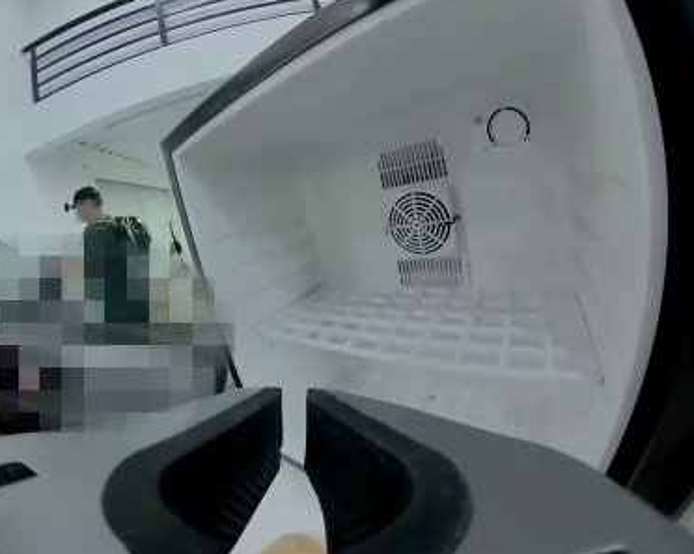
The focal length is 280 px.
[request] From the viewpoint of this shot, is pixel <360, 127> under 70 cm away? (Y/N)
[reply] Y
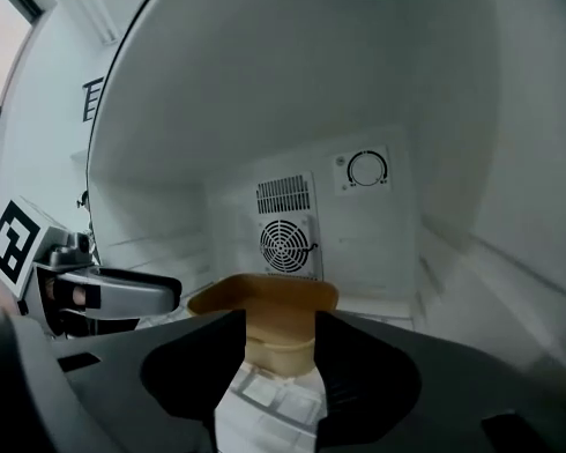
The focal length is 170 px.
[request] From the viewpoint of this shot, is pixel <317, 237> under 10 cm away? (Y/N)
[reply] N
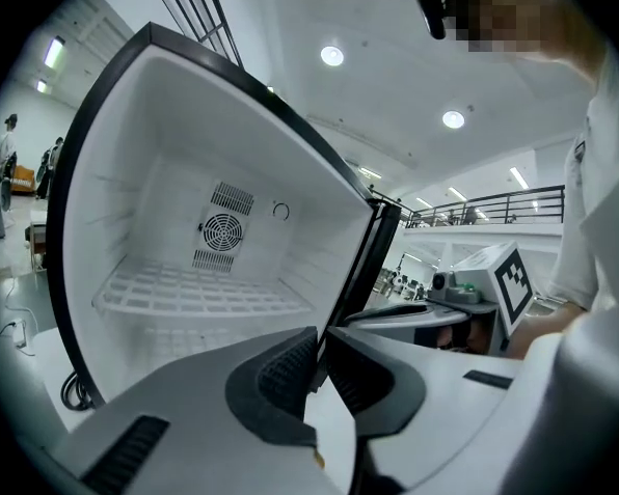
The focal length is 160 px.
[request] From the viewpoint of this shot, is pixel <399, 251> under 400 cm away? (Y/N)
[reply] N
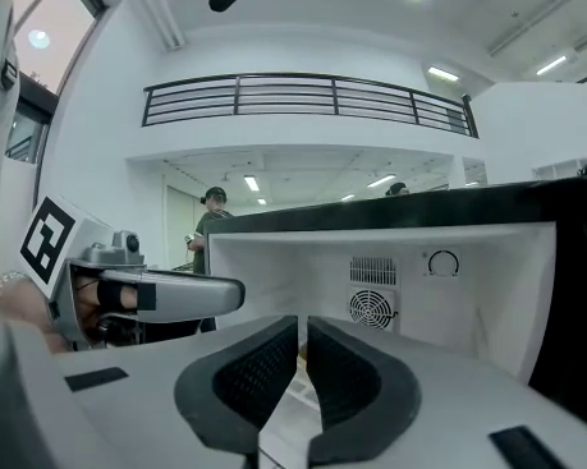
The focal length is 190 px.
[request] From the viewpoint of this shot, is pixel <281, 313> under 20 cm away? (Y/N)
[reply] N
